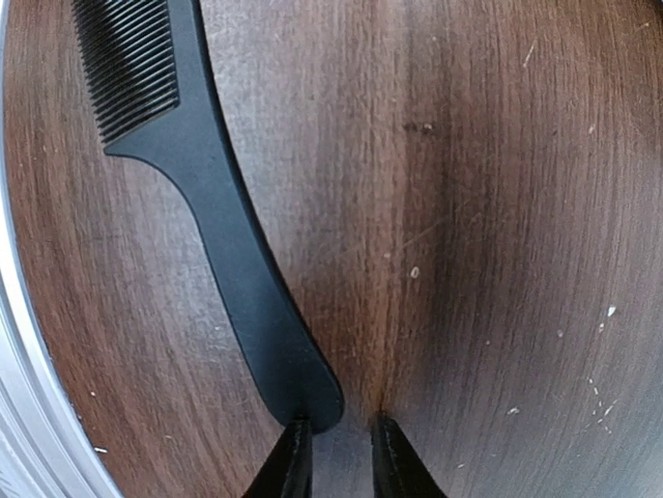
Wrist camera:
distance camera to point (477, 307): 0.084 meters
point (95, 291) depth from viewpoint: 0.083 meters
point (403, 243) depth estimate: 0.079 meters
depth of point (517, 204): 0.077 meters
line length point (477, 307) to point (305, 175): 0.053 meters
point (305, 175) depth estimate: 0.075 meters
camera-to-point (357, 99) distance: 0.071 meters
